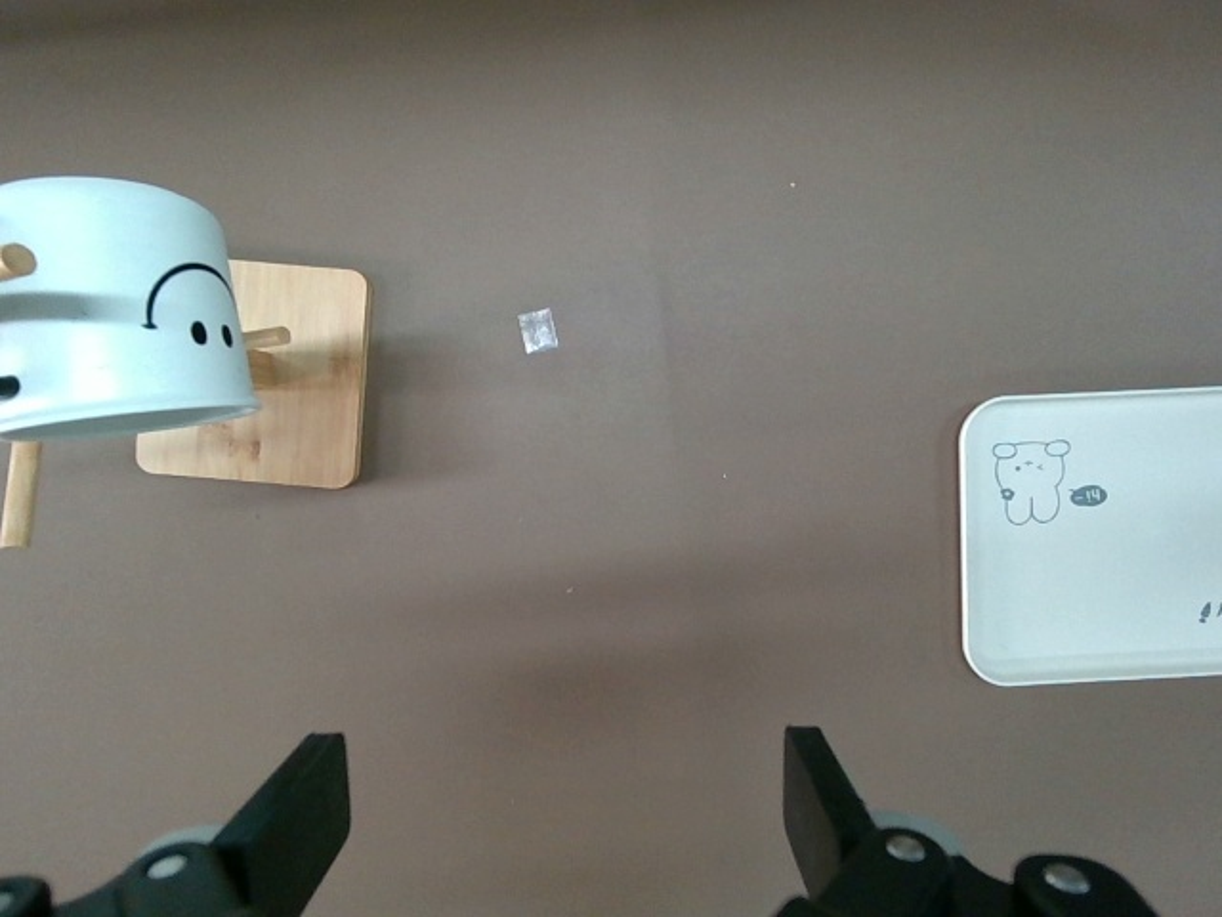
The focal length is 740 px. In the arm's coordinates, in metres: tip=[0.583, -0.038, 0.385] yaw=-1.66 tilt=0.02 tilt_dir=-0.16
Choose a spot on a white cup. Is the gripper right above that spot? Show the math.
White cup: pixel (121, 335)
Where the gripper would land: (603, 514)
Error right in the picture ≈ -0.169 m
Error up in the picture ≈ 0.105 m
Picture right, in the arm's axes = (cos(yaw), sin(yaw)) = (cos(-1.66), sin(-1.66)) = (-0.089, -0.996)
Picture up, in the arm's axes = (-sin(yaw), cos(yaw)) = (0.996, -0.089)
Move = error right × picture right + error up × picture up = -0.169 × (-0.089, -0.996) + 0.105 × (0.996, -0.089) = (0.120, 0.159) m
New position = tip + move = (0.583, -0.038) + (0.120, 0.159) = (0.703, 0.121) m
Length of the move = √(0.120² + 0.159²) = 0.199 m
Lined up (within 0.02 m)? 0.199 ≥ 0.02, so no
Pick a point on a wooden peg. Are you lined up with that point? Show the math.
Wooden peg: pixel (27, 453)
Where the gripper would land: (603, 514)
Error right in the picture ≈ -0.241 m
Error up in the picture ≈ 0.061 m
Picture right, in the arm's axes = (cos(yaw), sin(yaw)) = (cos(-1.66), sin(-1.66)) = (-0.089, -0.996)
Picture up, in the arm's axes = (-sin(yaw), cos(yaw)) = (0.996, -0.089)
Move = error right × picture right + error up × picture up = -0.241 × (-0.089, -0.996) + 0.061 × (0.996, -0.089) = (0.082, 0.235) m
New position = tip + move = (0.583, -0.038) + (0.082, 0.235) = (0.665, 0.197) m
Length of the move = √(0.082² + 0.235²) = 0.249 m
Lined up (within 0.02 m)? 0.249 ≥ 0.02, so no
